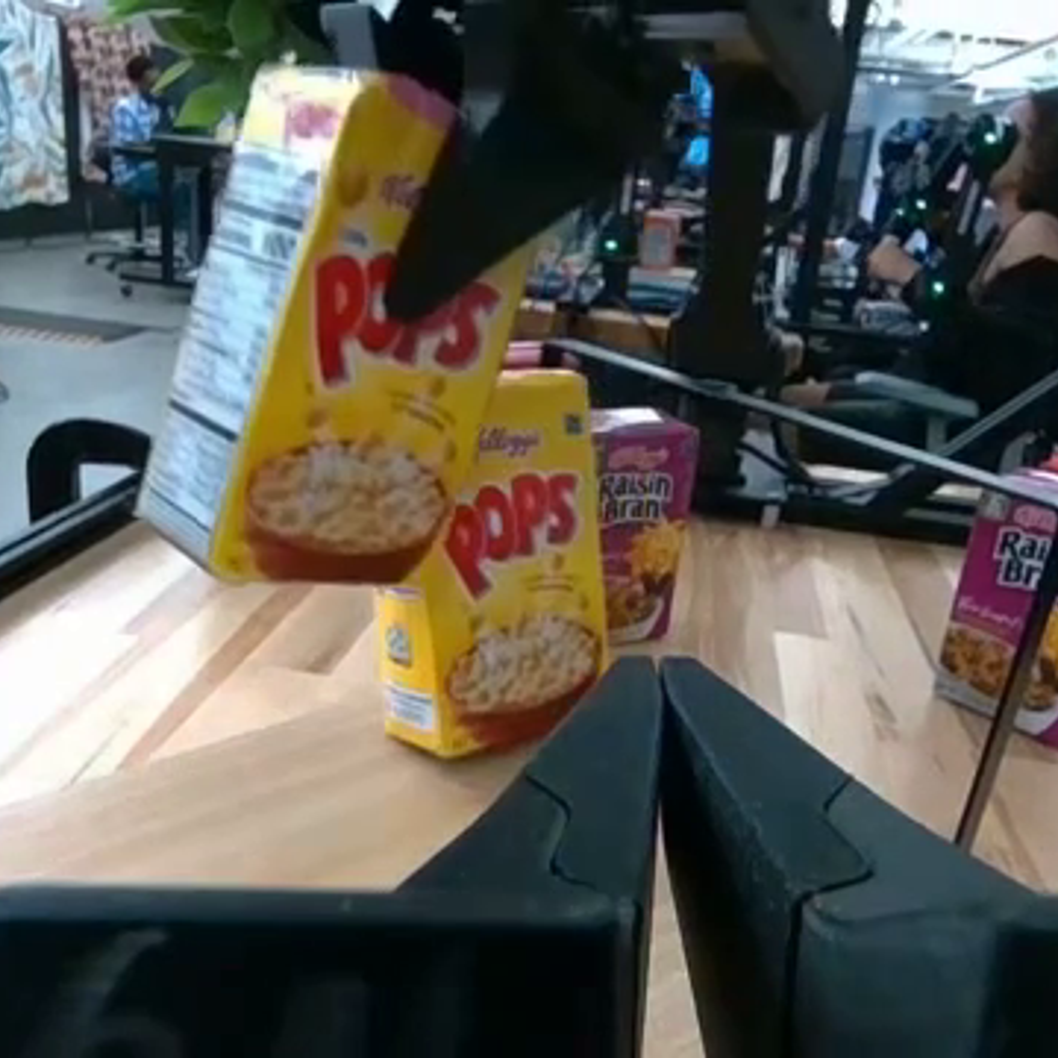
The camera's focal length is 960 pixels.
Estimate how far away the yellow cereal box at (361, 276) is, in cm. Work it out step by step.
Actual span: about 12.8 cm
Endpoints: (279, 577), (414, 87)
Span in the image = sqrt((414 - 279)^2 + (577 - 87)^2) = 508 px
Depth = focal length * actual span / span in the image = 960 * 12.8 / 508 = 24.2 cm
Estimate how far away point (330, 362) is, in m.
0.243
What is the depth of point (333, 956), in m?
0.035
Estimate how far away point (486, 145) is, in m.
0.237
